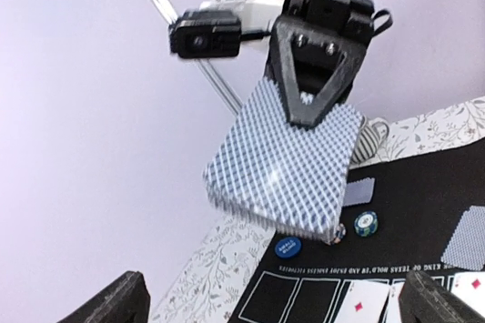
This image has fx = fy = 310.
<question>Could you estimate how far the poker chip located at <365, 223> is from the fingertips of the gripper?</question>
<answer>About 410 millimetres.</answer>
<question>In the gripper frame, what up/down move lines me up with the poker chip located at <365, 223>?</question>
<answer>Down 240 millimetres.</answer>
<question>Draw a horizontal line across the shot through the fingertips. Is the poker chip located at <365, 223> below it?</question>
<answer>No.</answer>
